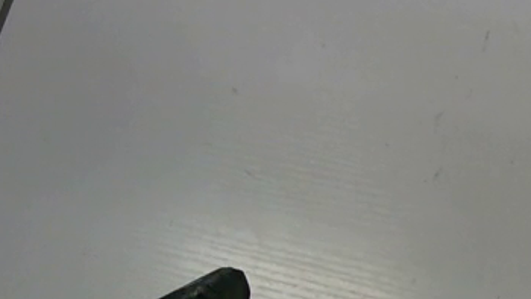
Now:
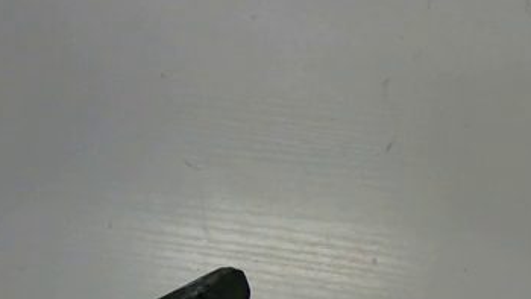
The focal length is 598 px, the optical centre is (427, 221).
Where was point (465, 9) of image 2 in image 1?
[518, 55]
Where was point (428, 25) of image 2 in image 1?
[484, 66]
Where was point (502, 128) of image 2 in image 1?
out of view
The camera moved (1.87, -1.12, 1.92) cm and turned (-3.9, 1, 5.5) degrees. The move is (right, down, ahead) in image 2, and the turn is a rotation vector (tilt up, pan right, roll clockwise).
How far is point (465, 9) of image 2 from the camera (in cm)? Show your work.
In image 1: (518, 55)
Lens distortion: small
With the camera's turn undone = (518, 55) rotated by (3.9, -1, -5.5) degrees = (491, 3)
Parallax in x = 491 - 465 = 26 px
Pixels from centre = 491 - 427 = 64 px
Depth = (focal length * move right - pixels from centre * move ahead) / parallax = (598 * 1.87 - 64 * 1.92) / 26 = (1118.26 - 122.88) / 26 = 995.38 / 26 = 38.3 cm
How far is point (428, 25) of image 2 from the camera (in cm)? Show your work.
In image 1: (484, 66)
Lens distortion: small
With the camera's turn undone = (484, 66) rotated by (3.9, -1, -5.5) degrees = (457, 18)
Parallax in x = 457 - 428 = 29 px
Pixels from centre = 457 - 427 = 30 px
Depth = (focal length * move right - pixels from centre * move ahead) / parallax = (598 * 1.87 - 30 * 1.92) / 29 = (1118.26 - 57.6) / 29 = 1060.66 / 29 = 36.6 cm
